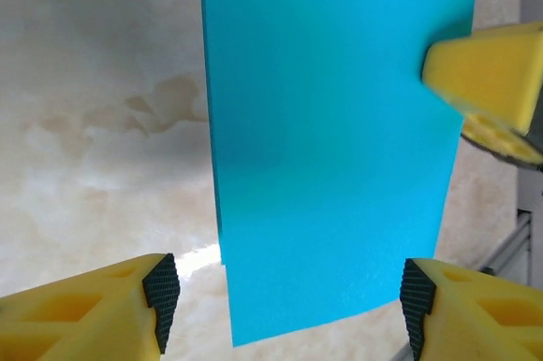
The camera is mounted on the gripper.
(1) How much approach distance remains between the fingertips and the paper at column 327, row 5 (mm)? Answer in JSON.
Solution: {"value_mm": 51}
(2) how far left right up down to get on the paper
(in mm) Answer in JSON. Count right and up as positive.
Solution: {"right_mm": 11, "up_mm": 59}
